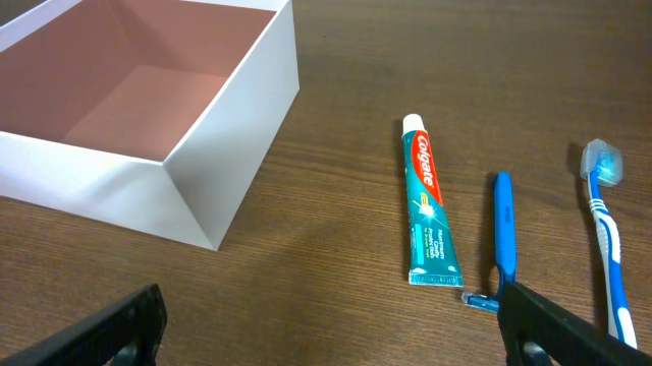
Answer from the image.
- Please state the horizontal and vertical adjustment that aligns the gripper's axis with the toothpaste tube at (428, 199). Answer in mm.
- In the gripper's own frame, pointing the fingers straight at the toothpaste tube at (428, 199) calls for a shift of 73 mm right and 37 mm down.
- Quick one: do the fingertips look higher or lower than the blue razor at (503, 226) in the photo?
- The fingertips are lower in the photo.
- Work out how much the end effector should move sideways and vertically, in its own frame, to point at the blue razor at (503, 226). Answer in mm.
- The alignment correction needed for the blue razor at (503, 226) in the gripper's own frame is 121 mm right and 48 mm down.
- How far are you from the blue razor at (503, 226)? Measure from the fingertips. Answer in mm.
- The blue razor at (503, 226) lies roughly 176 mm from the fingertips.
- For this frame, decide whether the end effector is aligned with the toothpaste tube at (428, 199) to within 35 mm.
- no
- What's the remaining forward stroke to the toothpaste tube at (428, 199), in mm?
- Depth-wise, along the approach, the toothpaste tube at (428, 199) lies in front of the fingers by 134 mm.
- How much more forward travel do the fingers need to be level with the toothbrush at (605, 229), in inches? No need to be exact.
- The remaining forward travel before the fingers are even with the toothbrush at (605, 229) is 5 in.
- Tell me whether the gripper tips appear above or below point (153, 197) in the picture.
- In the picture, the gripper tips are below point (153, 197).
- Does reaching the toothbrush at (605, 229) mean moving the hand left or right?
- For alignment with the toothbrush at (605, 229), the direction of travel is right.
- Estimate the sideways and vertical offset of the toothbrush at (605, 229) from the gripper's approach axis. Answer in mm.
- To center the toothbrush at (605, 229) on the tool axis, the gripper moves 190 mm right and 50 mm down.
